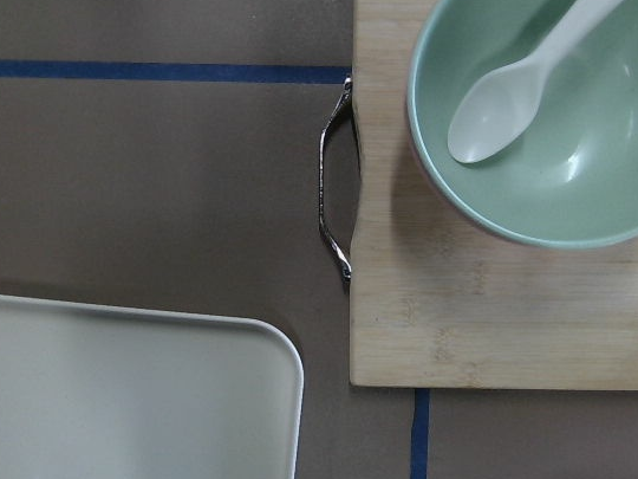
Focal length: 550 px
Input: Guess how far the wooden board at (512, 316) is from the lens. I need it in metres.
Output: 0.311 m
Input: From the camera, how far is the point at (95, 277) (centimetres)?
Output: 32.7 cm
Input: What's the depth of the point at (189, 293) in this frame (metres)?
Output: 0.326 m
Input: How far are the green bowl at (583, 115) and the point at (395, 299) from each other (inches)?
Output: 5.5 in
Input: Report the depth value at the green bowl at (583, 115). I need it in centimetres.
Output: 28.5 cm
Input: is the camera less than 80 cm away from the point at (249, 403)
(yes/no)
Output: Yes
